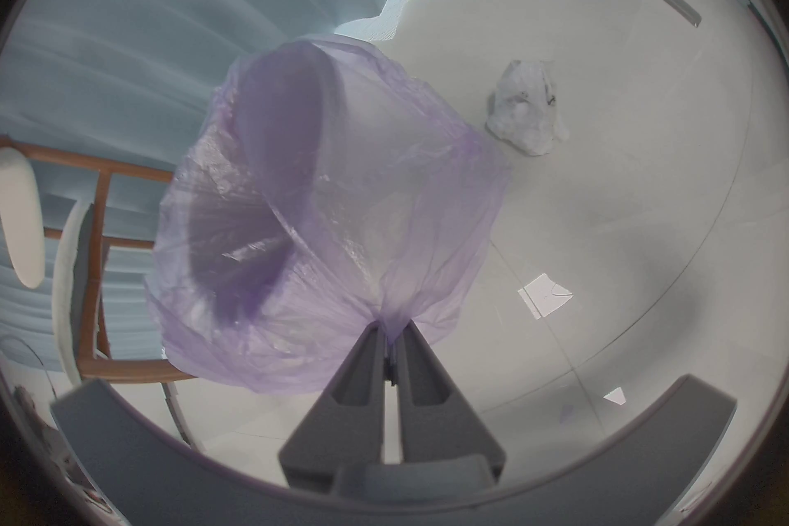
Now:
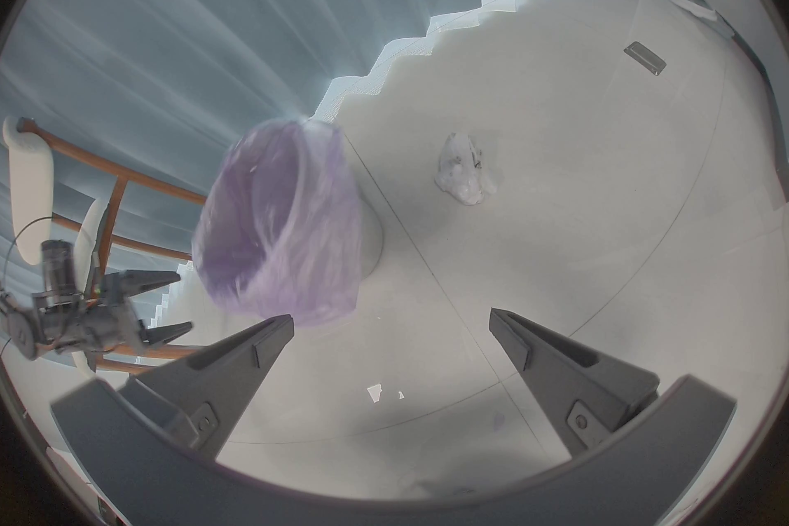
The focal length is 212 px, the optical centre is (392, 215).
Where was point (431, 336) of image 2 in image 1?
[494, 323]
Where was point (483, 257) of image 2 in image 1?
[555, 221]
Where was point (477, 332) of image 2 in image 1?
[549, 314]
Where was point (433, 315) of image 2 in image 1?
[496, 297]
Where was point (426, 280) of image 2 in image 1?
[485, 254]
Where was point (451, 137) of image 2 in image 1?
[510, 67]
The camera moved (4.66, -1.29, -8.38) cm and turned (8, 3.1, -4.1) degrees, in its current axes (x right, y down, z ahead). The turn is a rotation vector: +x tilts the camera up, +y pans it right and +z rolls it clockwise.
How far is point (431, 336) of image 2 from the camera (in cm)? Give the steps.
Same point in image 1: (494, 323)
Lens distortion: too large to triangulate
Estimated depth ~ 31.1 cm
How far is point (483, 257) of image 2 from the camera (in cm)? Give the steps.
Same point in image 1: (555, 221)
Lens distortion: too large to triangulate
Estimated depth ~ 31.8 cm
